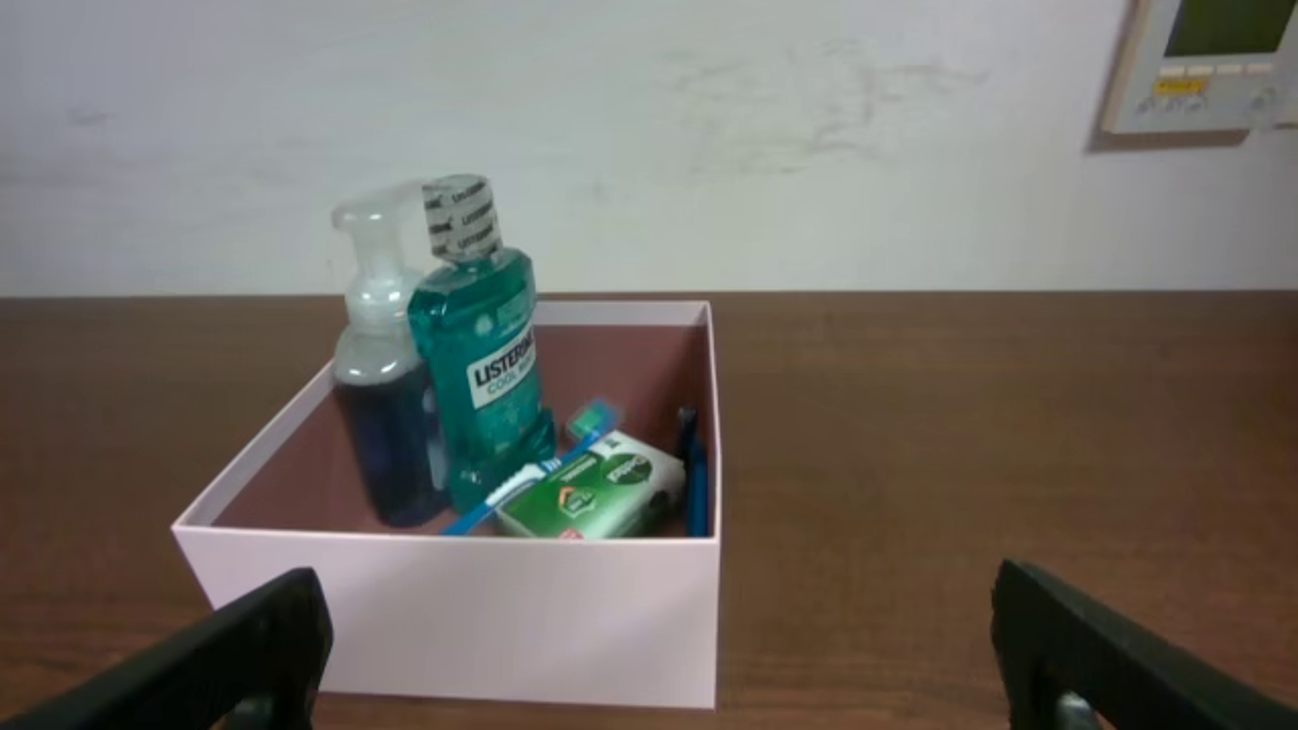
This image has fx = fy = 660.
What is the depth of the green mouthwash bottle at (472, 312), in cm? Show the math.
Actual size ≈ 15.5 cm
Edges: (455, 177), (496, 485)
Size in pixels = √((496 − 455)² + (485 − 177)²) = 311 px
Depth = focal length × actual size ÷ size in pixels = 660 × 15.5 ÷ 311 = 32.9 cm
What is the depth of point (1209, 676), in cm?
6.3
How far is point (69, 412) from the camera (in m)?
0.473
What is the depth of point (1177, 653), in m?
0.067
